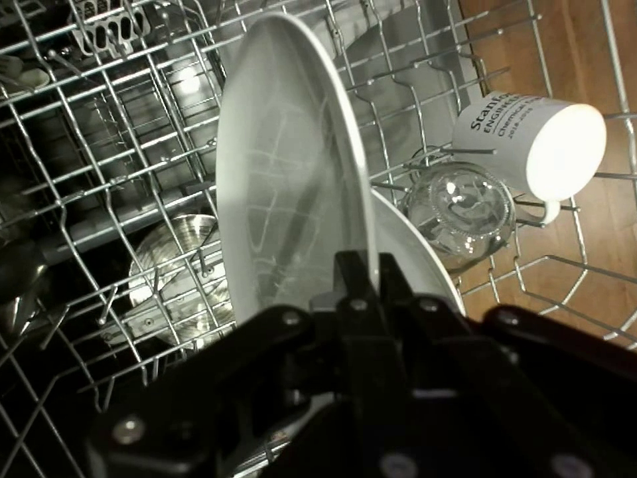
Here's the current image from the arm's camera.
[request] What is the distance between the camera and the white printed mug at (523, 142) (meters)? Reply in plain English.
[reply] The z-distance from the camera to the white printed mug at (523, 142) is 0.40 m.
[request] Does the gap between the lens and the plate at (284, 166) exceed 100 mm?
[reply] Yes.
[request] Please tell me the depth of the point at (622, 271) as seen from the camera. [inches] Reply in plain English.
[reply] The point at (622, 271) lies at roughly 57 in from the camera.
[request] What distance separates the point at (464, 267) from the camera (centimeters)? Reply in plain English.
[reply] The point at (464, 267) appears at a camera distance of 38 cm.
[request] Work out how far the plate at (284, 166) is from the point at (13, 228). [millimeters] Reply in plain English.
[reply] A straight line from the plate at (284, 166) to the point at (13, 228) would be 302 mm long.
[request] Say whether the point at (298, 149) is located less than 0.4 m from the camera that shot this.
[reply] Yes.
